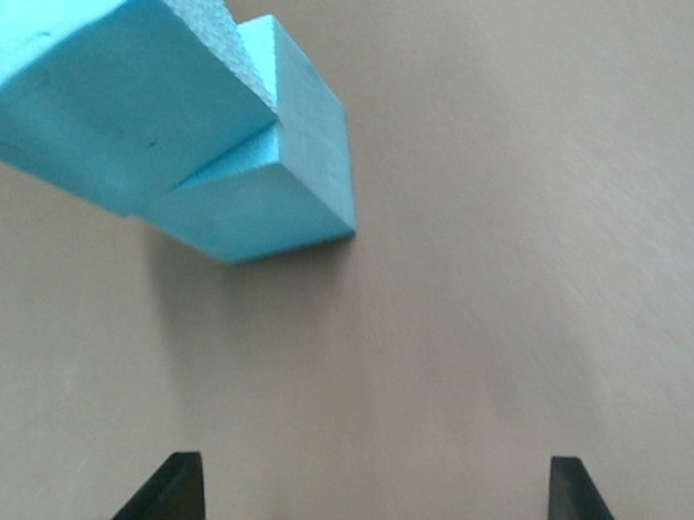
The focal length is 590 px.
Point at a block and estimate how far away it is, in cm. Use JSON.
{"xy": [276, 195], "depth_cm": 20.5}
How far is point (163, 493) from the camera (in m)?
0.128
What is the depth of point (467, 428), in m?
0.205
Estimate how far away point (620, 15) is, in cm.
23.7
